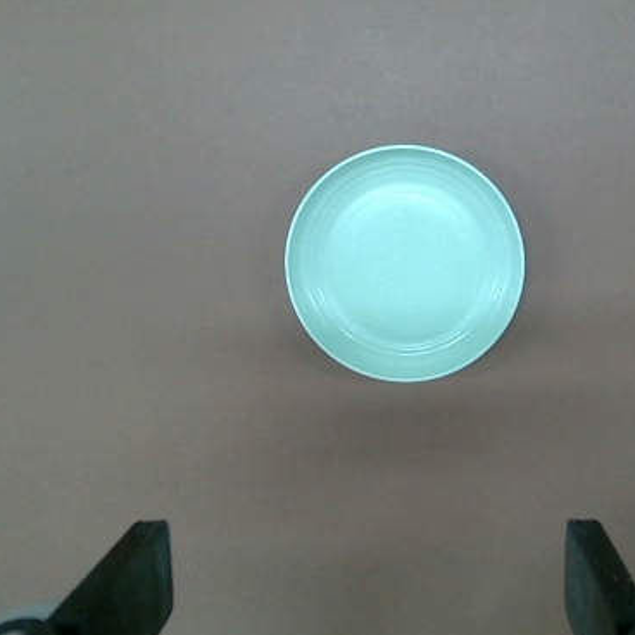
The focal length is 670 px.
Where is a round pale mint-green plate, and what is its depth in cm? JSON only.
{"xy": [404, 257], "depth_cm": 57.3}
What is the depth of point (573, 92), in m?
0.551
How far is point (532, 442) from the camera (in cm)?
60.0
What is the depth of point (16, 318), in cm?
59.6
